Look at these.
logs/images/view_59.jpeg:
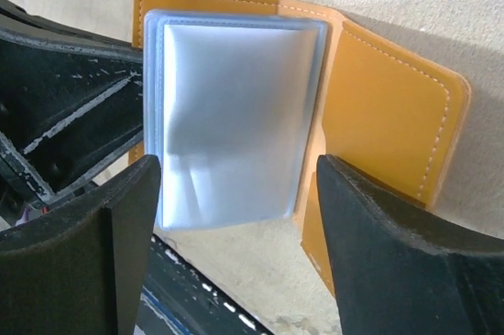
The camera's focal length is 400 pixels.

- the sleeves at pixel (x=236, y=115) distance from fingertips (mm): 18
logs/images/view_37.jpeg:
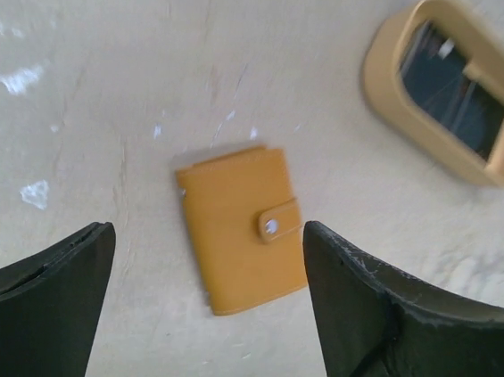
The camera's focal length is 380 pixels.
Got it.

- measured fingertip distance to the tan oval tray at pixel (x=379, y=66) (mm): 216
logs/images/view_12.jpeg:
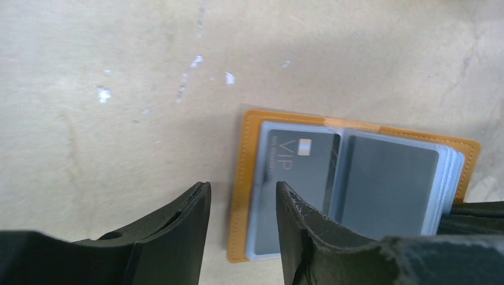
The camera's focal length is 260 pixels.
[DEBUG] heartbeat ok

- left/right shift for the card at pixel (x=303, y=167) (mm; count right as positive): 40
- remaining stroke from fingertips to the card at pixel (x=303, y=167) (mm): 25
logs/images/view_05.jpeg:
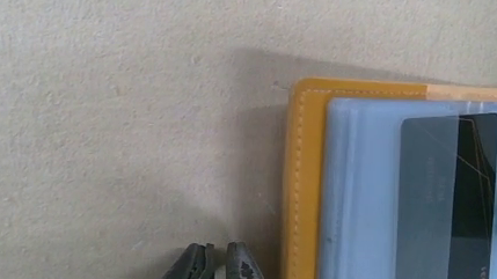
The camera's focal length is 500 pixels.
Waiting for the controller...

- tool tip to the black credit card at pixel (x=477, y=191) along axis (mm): 27
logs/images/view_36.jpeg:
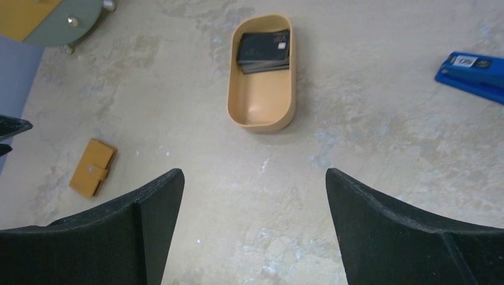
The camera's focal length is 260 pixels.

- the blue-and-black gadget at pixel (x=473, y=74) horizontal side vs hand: right
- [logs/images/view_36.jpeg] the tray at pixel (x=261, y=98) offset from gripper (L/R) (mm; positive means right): 10
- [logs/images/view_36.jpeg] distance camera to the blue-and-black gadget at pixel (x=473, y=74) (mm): 305
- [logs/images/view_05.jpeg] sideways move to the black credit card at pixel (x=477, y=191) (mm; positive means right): 87
